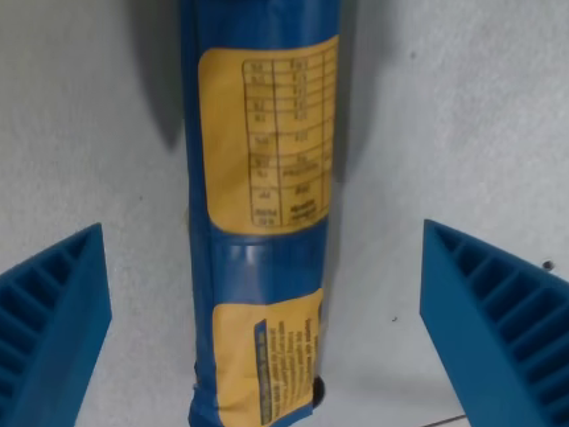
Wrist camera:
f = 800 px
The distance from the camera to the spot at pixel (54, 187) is 23 centimetres.
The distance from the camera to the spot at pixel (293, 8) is 18 centimetres.
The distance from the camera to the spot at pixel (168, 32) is 21 centimetres.
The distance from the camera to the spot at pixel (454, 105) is 23 centimetres.
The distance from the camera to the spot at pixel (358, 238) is 24 centimetres.
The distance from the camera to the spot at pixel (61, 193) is 23 centimetres.
